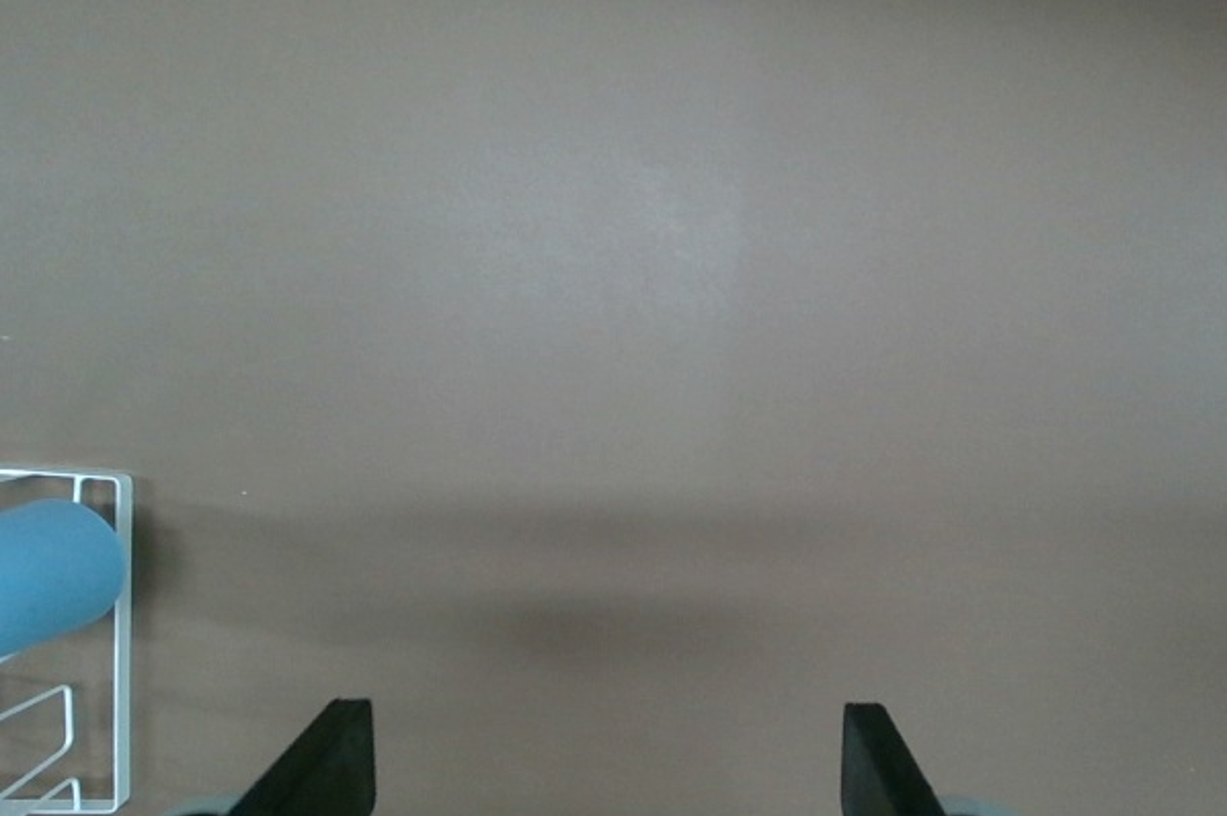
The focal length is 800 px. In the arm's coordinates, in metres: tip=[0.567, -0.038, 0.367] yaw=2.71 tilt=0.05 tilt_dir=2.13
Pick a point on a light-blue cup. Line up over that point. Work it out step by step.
Light-blue cup: pixel (62, 554)
Spot straight below the gripper: (624, 450)
Error right in the picture ≈ -0.306 m
Error up in the picture ≈ -0.036 m
Picture right, in the arm's axes = (cos(yaw), sin(yaw)) = (cos(2.71), sin(2.71)) = (-0.908, 0.418)
Picture up, in the arm's axes = (-sin(yaw), cos(yaw)) = (-0.418, -0.908)
Move = error right × picture right + error up × picture up = -0.306 × (-0.908, 0.418) + (-0.036) × (-0.418, -0.908) = (0.293, -0.095) m
Target = tip + move = (0.567, -0.038) + (0.293, -0.095) = (0.860, -0.133) m
Length of the move = √(0.293² + (-0.095)²) = 0.308 m
Lined up to begin with (within 0.02 m)? 0.308 ≥ 0.02, so no
